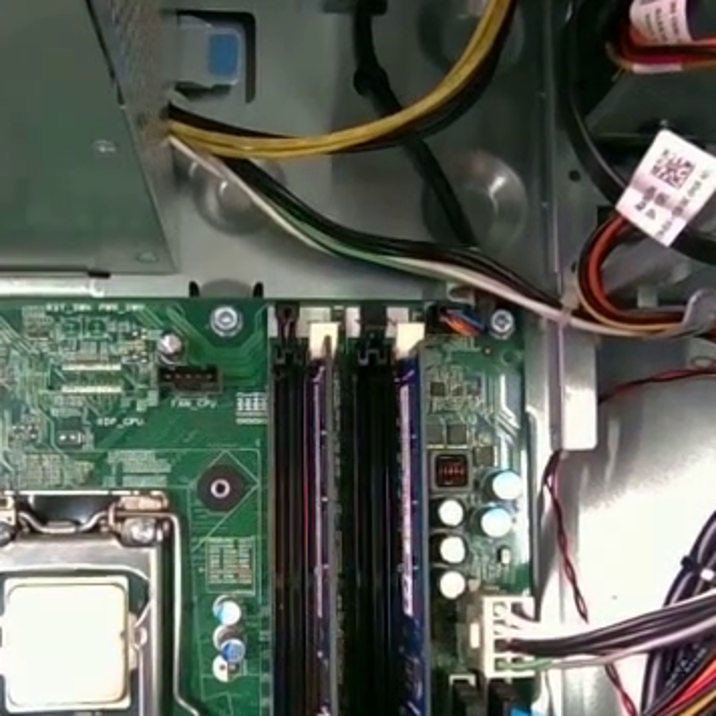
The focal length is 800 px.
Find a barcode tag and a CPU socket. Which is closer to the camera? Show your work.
Barcode tag: pixel (676, 175), depth ≈ 13.7 cm
CPU socket: pixel (69, 576), depth ≈ 19.6 cm
Compare the depths: 13.7 < 19.6
Closer to the camera: barcode tag
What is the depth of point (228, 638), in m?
0.201
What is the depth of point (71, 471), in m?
0.203
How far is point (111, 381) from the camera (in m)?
0.205
